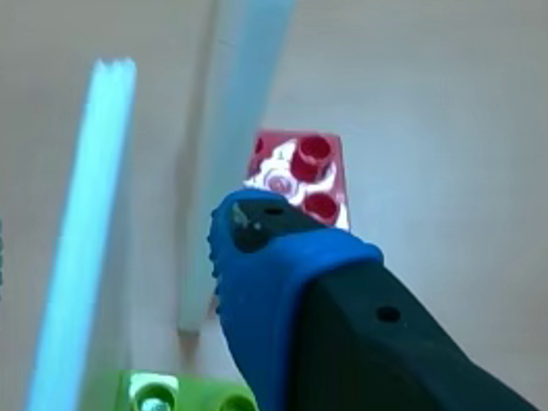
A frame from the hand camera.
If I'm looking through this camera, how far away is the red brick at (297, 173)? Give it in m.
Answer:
Approximately 0.195 meters
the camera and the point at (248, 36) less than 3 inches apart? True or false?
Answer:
False
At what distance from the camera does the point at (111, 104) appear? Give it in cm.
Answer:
Approximately 11.0 centimeters
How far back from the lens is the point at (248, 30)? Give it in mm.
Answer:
Approximately 103 millimeters
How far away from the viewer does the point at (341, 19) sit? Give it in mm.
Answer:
Approximately 257 millimeters
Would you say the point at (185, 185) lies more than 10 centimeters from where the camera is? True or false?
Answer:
True
